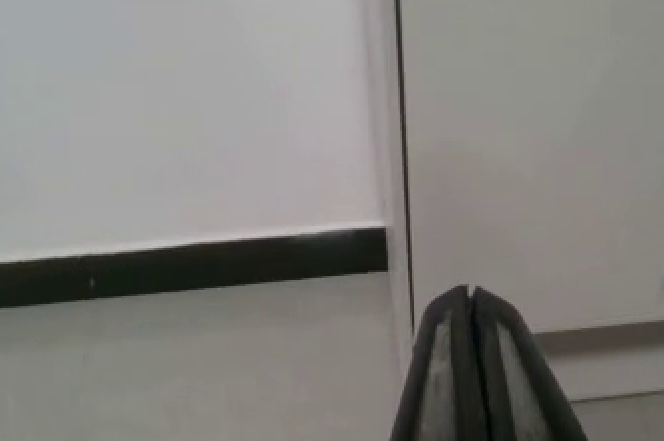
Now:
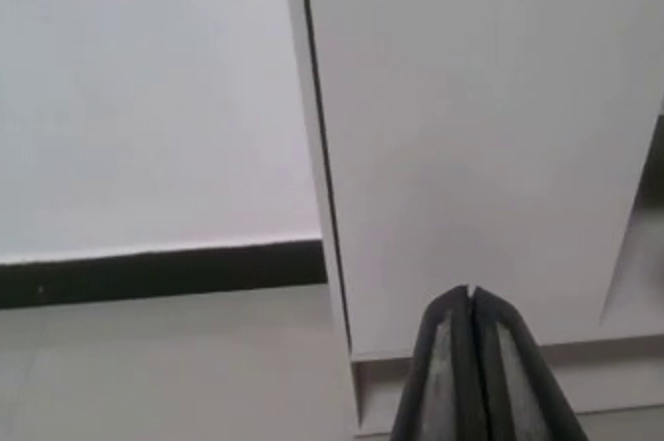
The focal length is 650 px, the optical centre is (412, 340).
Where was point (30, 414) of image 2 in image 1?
[91, 403]
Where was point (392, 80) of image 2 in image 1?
[473, 64]
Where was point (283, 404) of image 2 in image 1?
[338, 390]
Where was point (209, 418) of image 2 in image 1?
[266, 405]
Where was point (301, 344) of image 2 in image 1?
[351, 332]
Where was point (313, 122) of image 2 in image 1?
[394, 106]
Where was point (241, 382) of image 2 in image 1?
[295, 370]
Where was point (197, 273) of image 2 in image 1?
[247, 264]
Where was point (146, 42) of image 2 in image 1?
[205, 35]
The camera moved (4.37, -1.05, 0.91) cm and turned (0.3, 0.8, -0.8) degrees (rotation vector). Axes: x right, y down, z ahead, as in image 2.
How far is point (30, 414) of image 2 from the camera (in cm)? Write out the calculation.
Match in image 1: (91, 403)
Lens distortion: small
With the camera's turn undone = (91, 403) rotated by (-0.3, -0.8, 0.8) degrees = (79, 402)
Shift in x = 79 − 30 = 49 px
Pixels from centre = 79 − 412 = -333 px
Depth = (focal length × move right − pixels from centre × move ahead) / shift = (650 × 4.37 − (-333) × 0.91) / 49 = (2840.5 − (-303.03)) / 49 = 3143.53 / 49 = 64.2 cm
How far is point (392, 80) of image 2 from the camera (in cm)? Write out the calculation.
Match in image 1: (473, 64)
Lens distortion: small
With the camera's turn undone = (473, 64) rotated by (-0.3, -0.8, 0.8) degrees = (468, 69)
Shift in x = 468 − 392 = 76 px
Pixels from centre = 468 − 412 = 56 px
Depth = (focal length × move right − pixels from centre × move ahead) / shift = (650 × 4.37 − 56 × 0.91) / 76 = (2840.5 − 50.96) / 76 = 2789.54 / 76 = 36.7 cm
